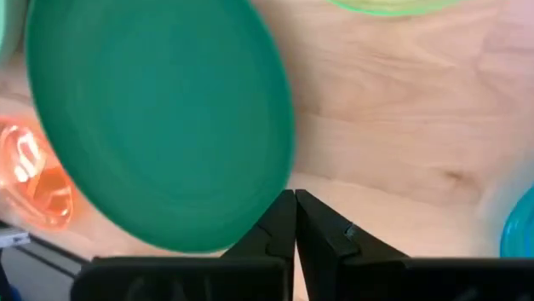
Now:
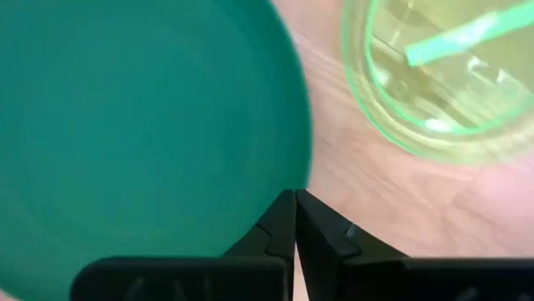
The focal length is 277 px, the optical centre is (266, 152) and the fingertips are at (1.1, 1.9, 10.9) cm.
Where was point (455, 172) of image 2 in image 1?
[470, 12]
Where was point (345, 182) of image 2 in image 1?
[348, 78]
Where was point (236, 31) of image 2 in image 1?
out of view
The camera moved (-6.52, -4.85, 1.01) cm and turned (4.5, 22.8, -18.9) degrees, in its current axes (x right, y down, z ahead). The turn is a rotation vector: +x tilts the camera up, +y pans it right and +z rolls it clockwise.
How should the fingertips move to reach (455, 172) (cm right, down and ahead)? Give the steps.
In image 1: (470, 12)
Lens distortion: small
Corrected for the turn = (470, 12) rotated by (-4.5, -22.8, 18.9) degrees = (354, 103)
Shift in x = 354 − 455 = -101 px
Pixels from centre = 354 − 266 = 88 px
Depth = (focal length × move right − pixels from centre × move ahead) ÷ shift = (277 × (-6.52) − 88 × 1.01) ÷ (-101) = (-1806.04 − 88.88) ÷ (-101) = -1894.92 ÷ (-101) = 18.8 cm
Right of the camera ≈ 13.0 cm
Down from the camera ≈ 1.4 cm
Offset = (right, down, depth) − fingertips = (13.0, 1.4, 18.8) − (1.1, 1.9, 10.9) = (11.9, -0.5, 7.9) cm
If I closed now, would that point be between the fingertips? no
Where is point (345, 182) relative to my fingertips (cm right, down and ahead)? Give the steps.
In image 1: (348, 78)
Lens distortion: small
Corrected for the turn = (348, 78) rotated by (-4.5, -22.8, 18.9) degrees = (252, 115)
Shift in x = 252 − 345 = -93 px
Pixels from centre = 252 − 266 = -14 px
Depth = (focal length × move right − pixels from centre × move ahead) ÷ shift = (277 × (-6.52) − (-14) × 1.01) ÷ (-93) = (-1806.04 − (-14.14)) ÷ (-93) = -1791.9 ÷ (-93) = 19.3 cm
Right of the camera = (x − centre x) × depth ÷ focal length = (345 − 266) × 19.3 ÷ 277 = 5.5 cm
Down from the camera = (y − centre y) × depth ÷ focal length = (182 − 152) × 19.3 ÷ 277 = 2.1 cm
Offset = (right, down, depth) − fingertips = (5.5, 2.1, 19.3) − (1.1, 1.9, 10.9) = (4.4, 0.2, 8.4) cm
If I closed now, would that point be between the fingertips? no
